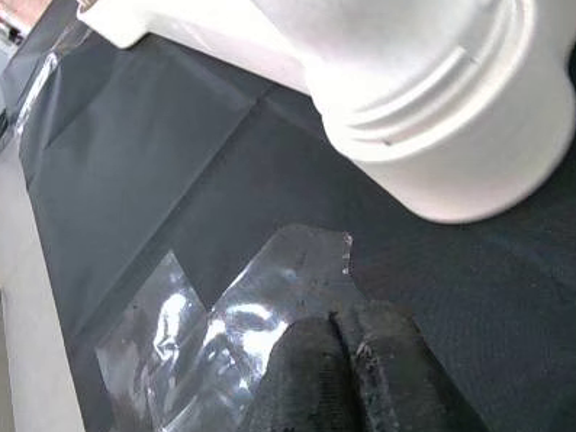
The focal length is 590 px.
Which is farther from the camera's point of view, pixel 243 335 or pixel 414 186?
pixel 243 335

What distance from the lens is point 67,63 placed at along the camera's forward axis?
0.47m

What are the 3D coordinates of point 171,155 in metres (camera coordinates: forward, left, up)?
(0.282, 0.055, 0.028)

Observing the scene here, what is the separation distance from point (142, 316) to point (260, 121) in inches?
3.61

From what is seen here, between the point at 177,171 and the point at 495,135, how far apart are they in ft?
0.56

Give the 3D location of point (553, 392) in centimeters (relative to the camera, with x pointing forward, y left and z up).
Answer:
(11.5, -5.4, -3.6)

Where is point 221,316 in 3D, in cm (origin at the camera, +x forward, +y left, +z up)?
(19.5, 2.2, -3.4)

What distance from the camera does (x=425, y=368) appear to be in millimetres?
72

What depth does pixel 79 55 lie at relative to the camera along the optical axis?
45.6 cm

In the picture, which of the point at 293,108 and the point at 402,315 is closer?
the point at 402,315

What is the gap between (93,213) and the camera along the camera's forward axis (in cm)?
30.8

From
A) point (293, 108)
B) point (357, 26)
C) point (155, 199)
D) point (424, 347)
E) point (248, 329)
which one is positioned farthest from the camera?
point (155, 199)

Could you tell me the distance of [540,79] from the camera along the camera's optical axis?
0.13 meters

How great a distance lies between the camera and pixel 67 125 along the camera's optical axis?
0.40 m

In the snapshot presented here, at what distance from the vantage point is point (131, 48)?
39.3 centimetres

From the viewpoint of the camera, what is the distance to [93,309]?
0.26 m

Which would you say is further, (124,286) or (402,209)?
(124,286)

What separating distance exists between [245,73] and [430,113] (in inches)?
6.17

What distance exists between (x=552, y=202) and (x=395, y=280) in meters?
0.04

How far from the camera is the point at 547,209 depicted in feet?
0.45

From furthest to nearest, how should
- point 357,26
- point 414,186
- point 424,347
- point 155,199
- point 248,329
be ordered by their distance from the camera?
1. point 155,199
2. point 248,329
3. point 414,186
4. point 357,26
5. point 424,347

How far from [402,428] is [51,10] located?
63.7 cm

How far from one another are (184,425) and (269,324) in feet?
0.14
